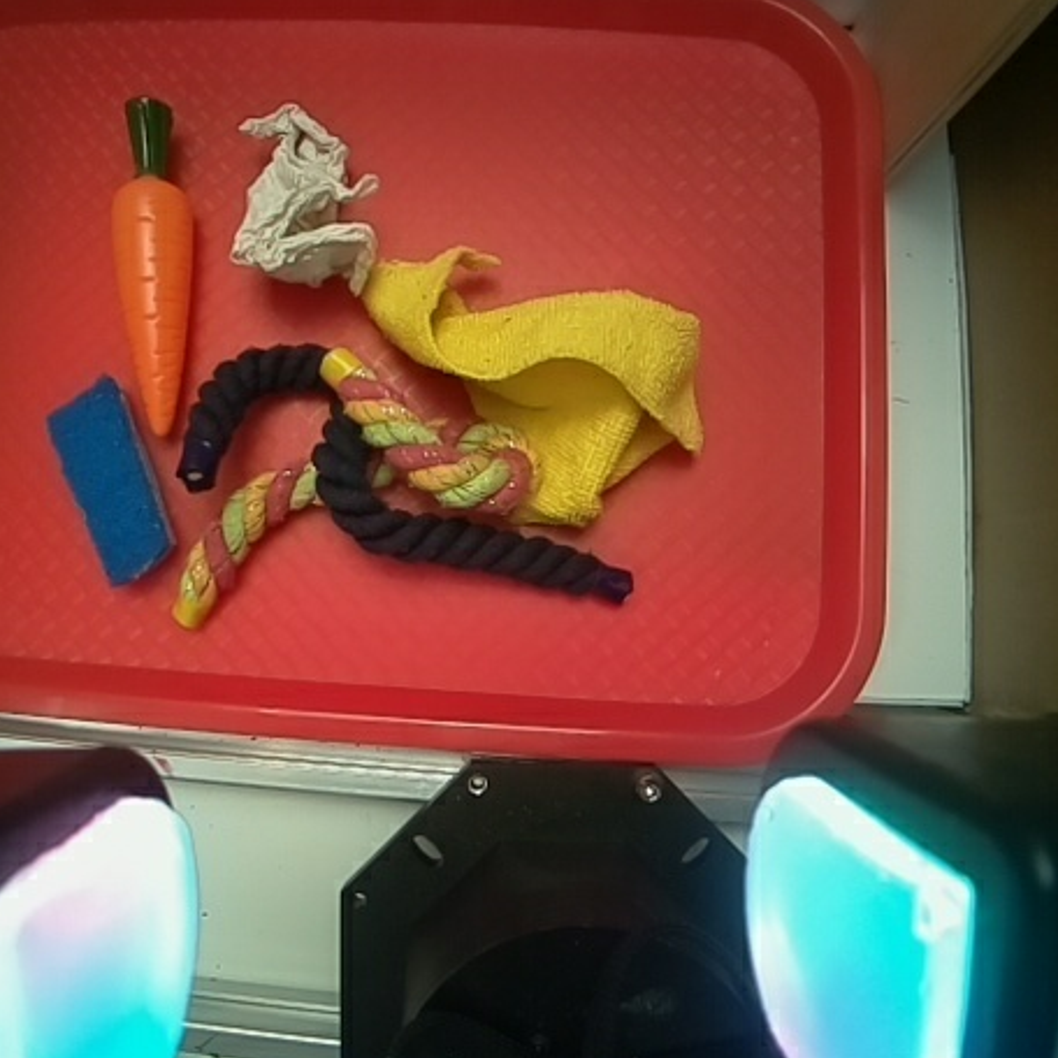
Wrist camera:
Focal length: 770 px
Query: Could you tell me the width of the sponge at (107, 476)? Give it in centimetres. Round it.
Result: 3 cm.
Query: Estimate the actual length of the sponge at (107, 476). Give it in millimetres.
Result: 74 mm.
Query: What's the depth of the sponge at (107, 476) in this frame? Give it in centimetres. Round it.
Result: 29 cm.
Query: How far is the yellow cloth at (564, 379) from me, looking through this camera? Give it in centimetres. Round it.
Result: 26 cm.
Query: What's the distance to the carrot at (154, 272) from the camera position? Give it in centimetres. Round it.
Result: 29 cm.
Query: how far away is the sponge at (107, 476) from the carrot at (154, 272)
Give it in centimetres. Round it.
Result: 8 cm.
